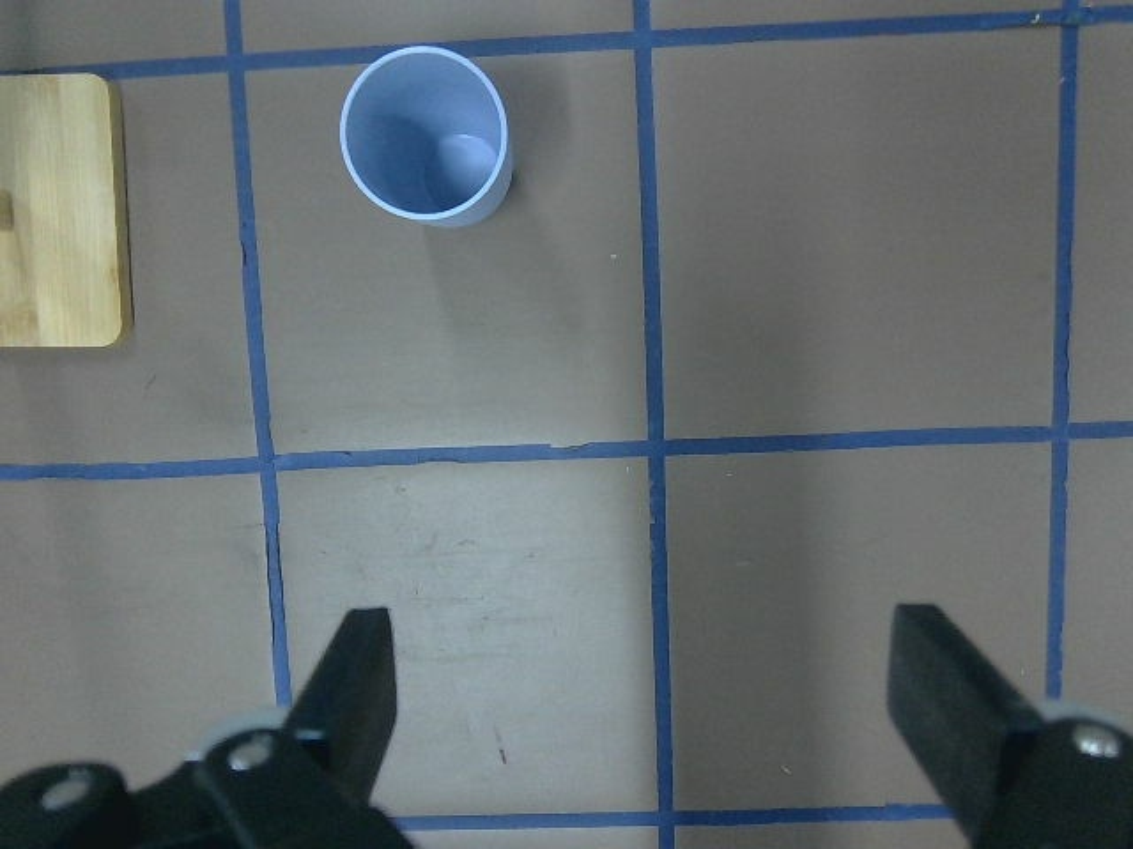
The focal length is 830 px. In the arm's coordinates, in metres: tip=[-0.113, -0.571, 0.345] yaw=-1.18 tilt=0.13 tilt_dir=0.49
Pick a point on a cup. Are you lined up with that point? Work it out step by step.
Cup: pixel (427, 137)
Spot straight below the gripper: (621, 441)
Gap right in the picture ≈ -0.108 m
Gap up in the picture ≈ 0.176 m
Picture right, in the arm's axes = (cos(yaw), sin(yaw)) = (cos(-1.18), sin(-1.18)) = (0.381, -0.925)
Picture up, in the arm's axes = (-sin(yaw), cos(yaw)) = (0.925, 0.381)
Move = gap right × picture right + gap up × picture up = -0.108 × (0.381, -0.925) + 0.176 × (0.925, 0.381) = (0.122, 0.167) m
New position = tip + move = (-0.113, -0.571) + (0.122, 0.167) = (0.009, -0.404) m
Distance to move = √(0.122² + 0.167²) = 0.207 m
Lined up (within 0.02 m)? 0.207 ≥ 0.02, so no
